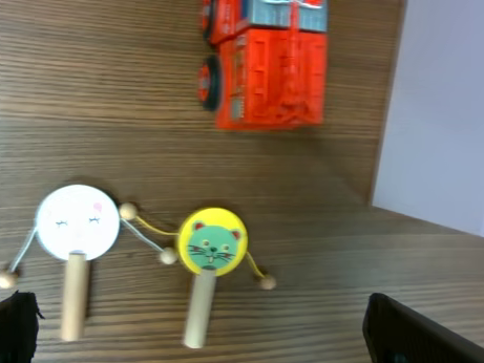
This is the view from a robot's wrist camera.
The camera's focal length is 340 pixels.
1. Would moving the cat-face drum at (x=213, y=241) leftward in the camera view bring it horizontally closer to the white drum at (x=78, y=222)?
yes
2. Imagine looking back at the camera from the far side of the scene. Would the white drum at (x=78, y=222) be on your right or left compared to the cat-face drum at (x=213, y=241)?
right
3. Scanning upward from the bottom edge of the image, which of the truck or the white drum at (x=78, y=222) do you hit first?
the white drum
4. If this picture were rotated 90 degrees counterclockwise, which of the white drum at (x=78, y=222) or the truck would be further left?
the truck
